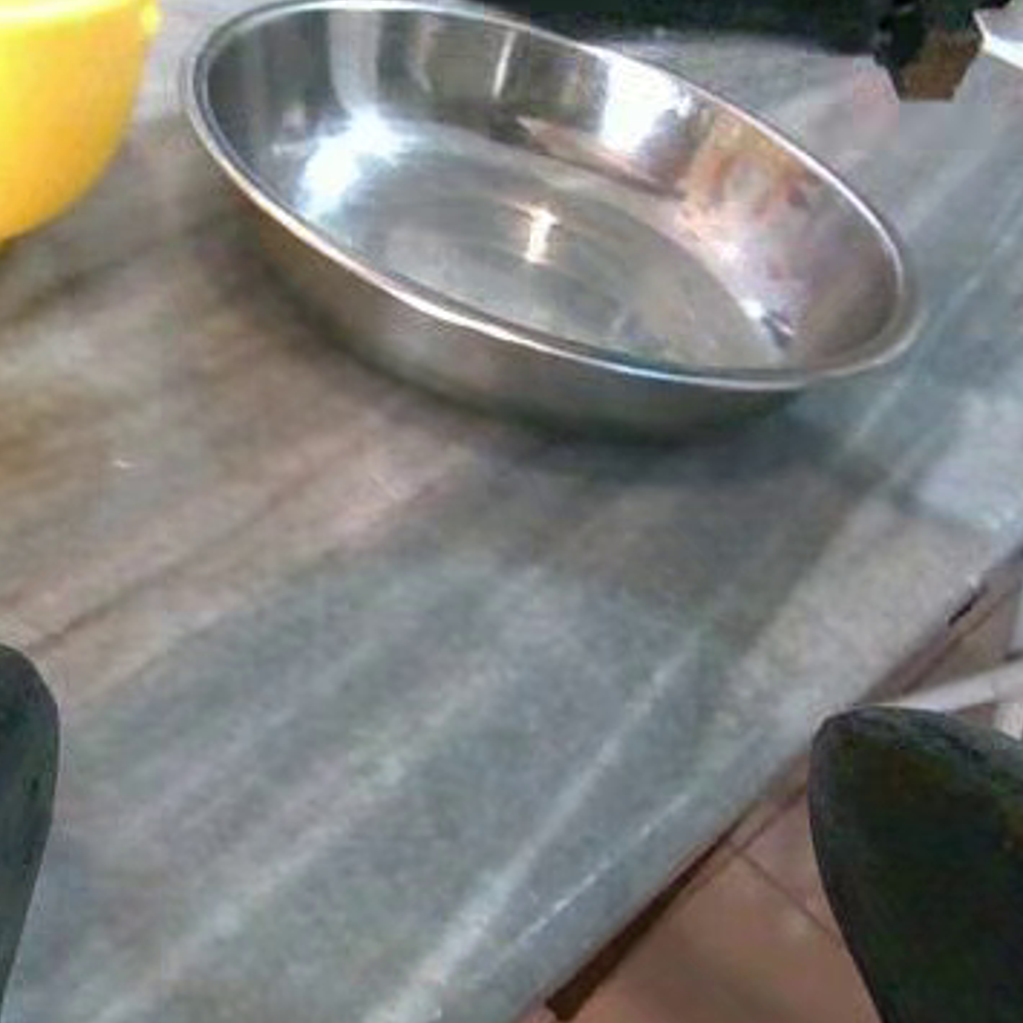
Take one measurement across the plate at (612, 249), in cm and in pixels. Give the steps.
Actual size ~ 14.5 cm
Opposite edges: (192, 118), (910, 342)
Size in pixels = sqrt((910 - 192)**2 + (342 - 118)**2) = 752 px
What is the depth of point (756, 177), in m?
0.297
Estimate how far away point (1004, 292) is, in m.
0.336
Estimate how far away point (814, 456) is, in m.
0.251
